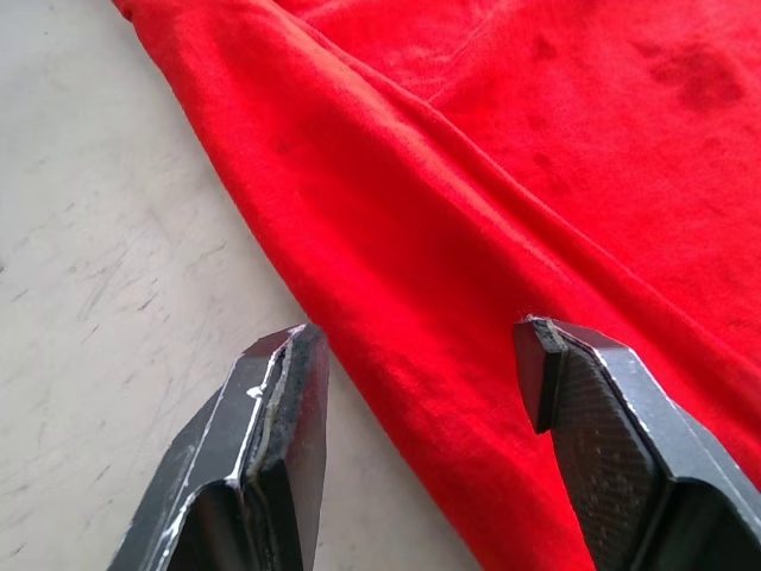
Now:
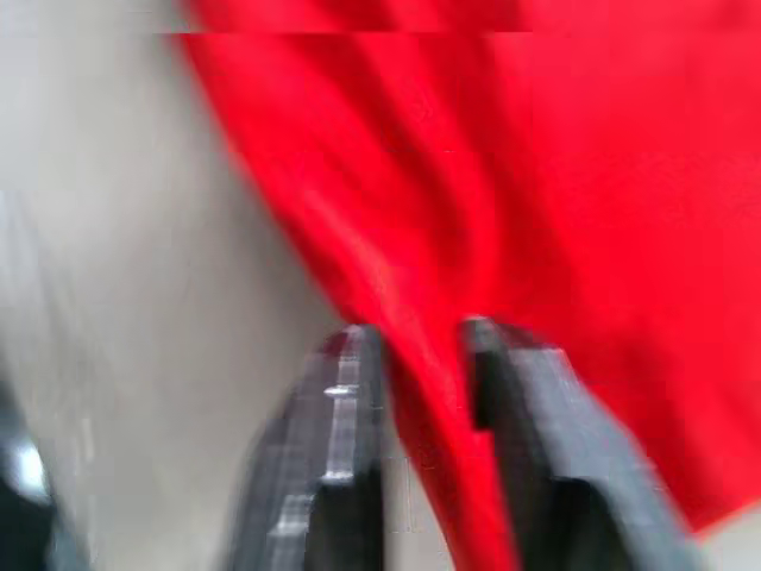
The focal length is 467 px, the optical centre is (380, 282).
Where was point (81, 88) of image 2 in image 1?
[54, 516]
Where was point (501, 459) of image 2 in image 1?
on the gripper
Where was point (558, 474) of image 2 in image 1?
on the gripper
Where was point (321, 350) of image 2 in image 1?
on the gripper
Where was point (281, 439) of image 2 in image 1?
on the gripper
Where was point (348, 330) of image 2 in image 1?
on the gripper
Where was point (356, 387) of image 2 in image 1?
moved
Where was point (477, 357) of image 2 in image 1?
on the gripper
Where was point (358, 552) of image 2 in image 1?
on the gripper
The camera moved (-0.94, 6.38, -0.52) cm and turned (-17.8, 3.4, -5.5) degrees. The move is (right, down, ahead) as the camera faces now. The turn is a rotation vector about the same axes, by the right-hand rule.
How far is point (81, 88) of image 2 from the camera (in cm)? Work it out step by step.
Match in image 1: (54, 516)
Lens distortion: small
Corrected for the turn = (54, 516) rotated by (17.8, -3.4, 5.5) degrees = (29, 330)
Parallax in y = 330 - 88 = 242 px
Pixels from centre = 330 - 282 = 48 px
Depth = (focal length * move down - pixels from centre * move ahead) / parallax = (467 * 6.38 - 48 * (-0.52)) / 242 = (2979.46 - (-24.96)) / 242 = 3004.42 / 242 = 12.4 cm
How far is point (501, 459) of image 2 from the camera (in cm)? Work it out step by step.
Match in image 1: it moves with the camera, so can't triangulate
Depth by eye: about 7.6 cm
